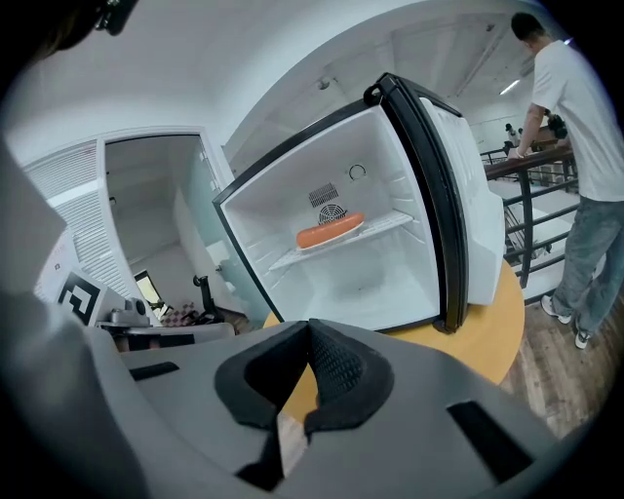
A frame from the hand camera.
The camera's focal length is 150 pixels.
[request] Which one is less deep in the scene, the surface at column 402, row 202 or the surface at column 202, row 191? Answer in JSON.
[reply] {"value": "surface at column 402, row 202"}
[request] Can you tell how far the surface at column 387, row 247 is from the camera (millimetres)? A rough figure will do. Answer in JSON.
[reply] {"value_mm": 428}
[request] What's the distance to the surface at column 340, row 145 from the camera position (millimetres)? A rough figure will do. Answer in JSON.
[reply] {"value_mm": 260}
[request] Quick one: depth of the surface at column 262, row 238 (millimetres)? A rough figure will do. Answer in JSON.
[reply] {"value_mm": 400}
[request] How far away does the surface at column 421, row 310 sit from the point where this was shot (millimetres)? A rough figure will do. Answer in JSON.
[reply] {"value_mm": 267}
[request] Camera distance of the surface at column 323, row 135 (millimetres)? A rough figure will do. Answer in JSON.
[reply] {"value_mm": 209}
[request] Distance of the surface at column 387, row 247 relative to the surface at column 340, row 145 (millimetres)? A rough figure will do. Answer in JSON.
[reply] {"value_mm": 320}
